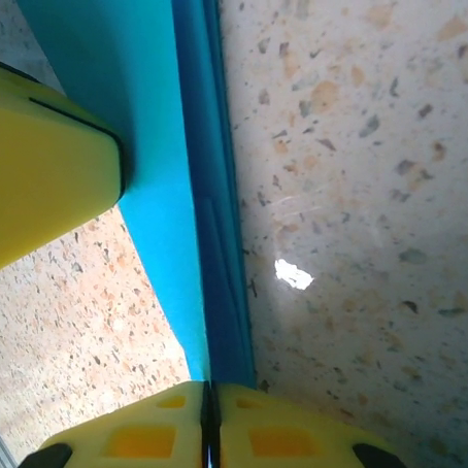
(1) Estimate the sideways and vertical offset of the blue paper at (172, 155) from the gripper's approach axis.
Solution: 0.8 centimeters to the left, 5.3 centimeters up
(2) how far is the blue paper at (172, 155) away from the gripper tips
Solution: approximately 5.6 centimeters
